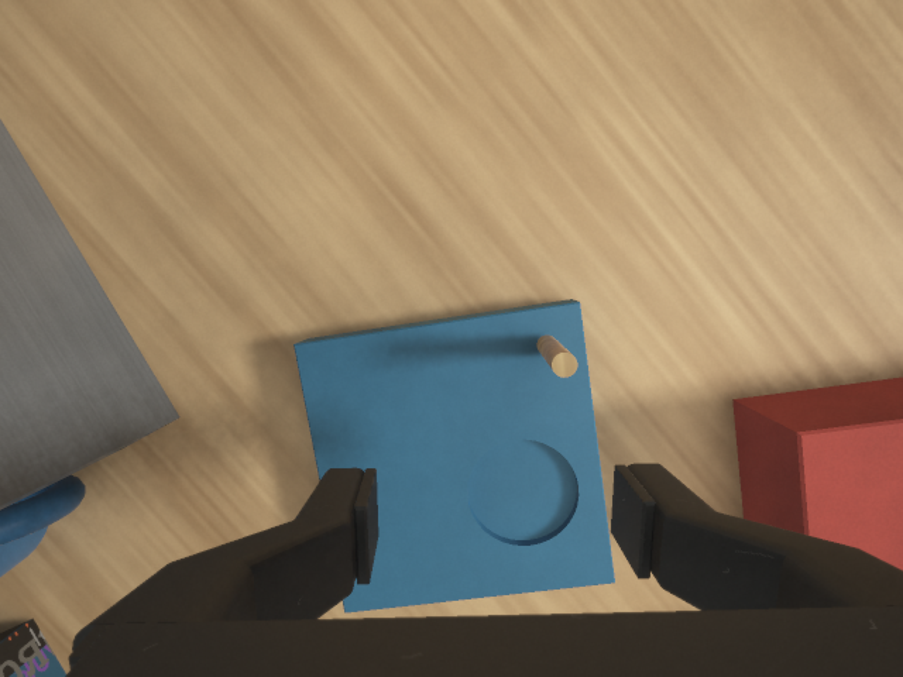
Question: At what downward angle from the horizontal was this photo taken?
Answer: 82°

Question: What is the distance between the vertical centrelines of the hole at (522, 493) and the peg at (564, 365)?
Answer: 4.9 centimeters

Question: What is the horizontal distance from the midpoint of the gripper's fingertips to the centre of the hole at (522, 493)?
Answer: 2.6 centimeters

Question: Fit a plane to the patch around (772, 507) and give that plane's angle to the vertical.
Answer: 0°

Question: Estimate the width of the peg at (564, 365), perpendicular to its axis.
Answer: 0.6 centimeters

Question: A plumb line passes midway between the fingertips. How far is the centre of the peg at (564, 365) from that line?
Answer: 3.1 centimeters

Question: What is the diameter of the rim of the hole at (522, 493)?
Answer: 3.6 centimeters

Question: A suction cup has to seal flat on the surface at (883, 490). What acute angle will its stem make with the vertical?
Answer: 0°

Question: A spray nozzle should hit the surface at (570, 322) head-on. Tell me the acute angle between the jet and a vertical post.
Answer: 0°

